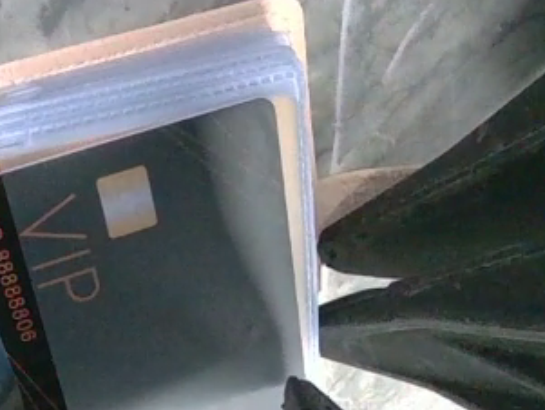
Which is more close to camera, pixel (335, 151) or pixel (15, 409)?
pixel (15, 409)
Quick one: how much further out is pixel (372, 55) than pixel (348, 325)?
approx. 2.5 cm
Could you tell me how far apart pixel (335, 151) and pixel (15, 409) really are?
approx. 9.1 cm
Range to pixel (254, 117)?
approx. 13.3 cm
From the camera, how far is pixel (124, 102)?
approx. 12.5 cm
What's the distance to pixel (435, 227) from the camera position?
approx. 15.8 cm
